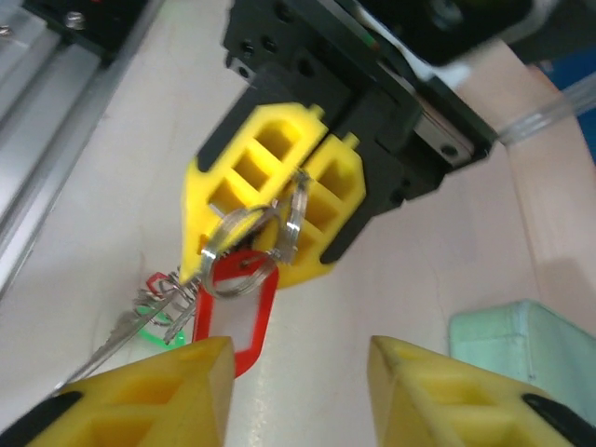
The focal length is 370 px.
red tag position in the image: <238, 312>
